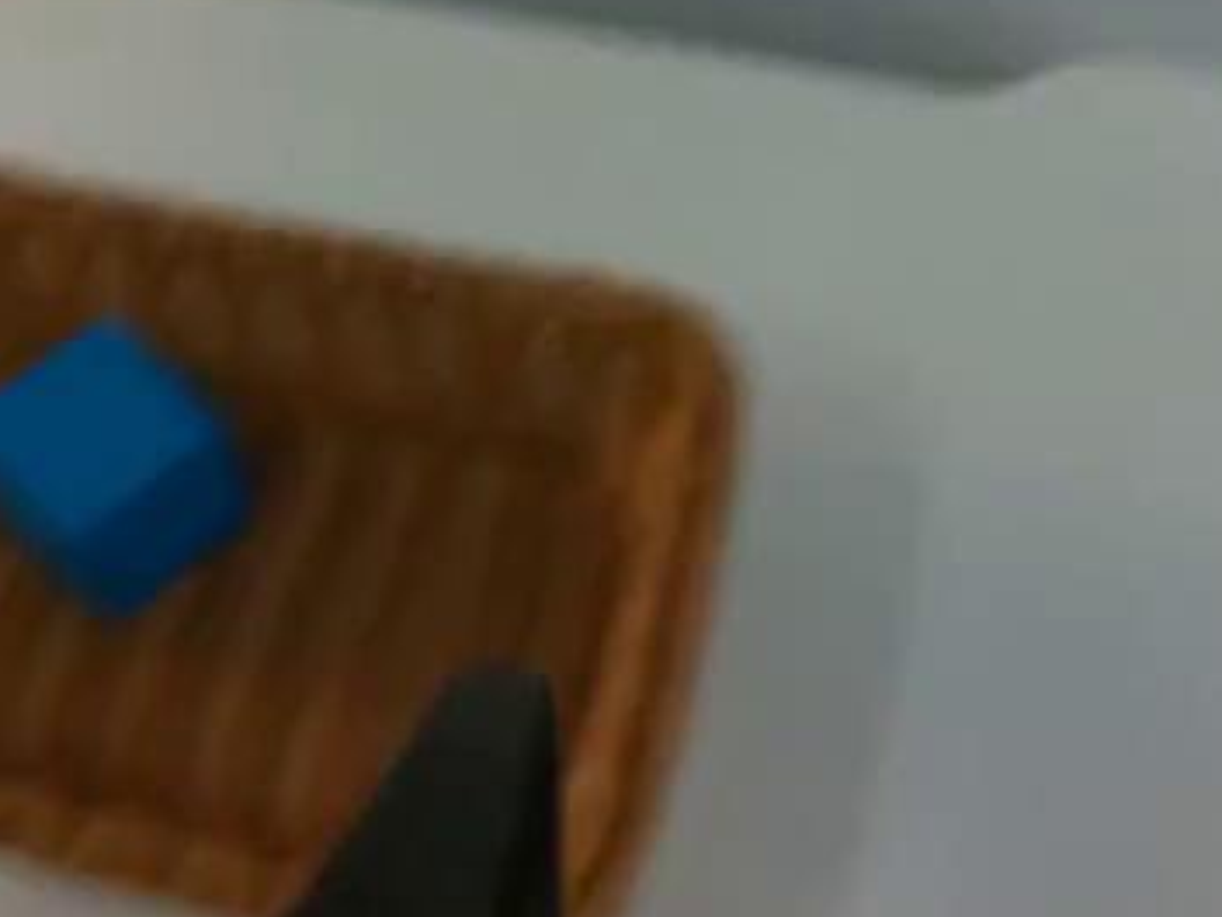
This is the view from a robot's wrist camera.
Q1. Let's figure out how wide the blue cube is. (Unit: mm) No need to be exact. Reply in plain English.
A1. For the blue cube, the width is 61 mm.

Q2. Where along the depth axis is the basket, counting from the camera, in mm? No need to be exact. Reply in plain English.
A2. The image puts the basket at a depth of 538 mm.

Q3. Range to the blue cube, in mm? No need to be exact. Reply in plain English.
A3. The image puts the blue cube at a depth of 541 mm.

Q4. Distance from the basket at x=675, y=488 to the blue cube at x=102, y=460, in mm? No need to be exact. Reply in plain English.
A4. In the real scene, the blue cube and the basket are separated by 146 mm, point to point.

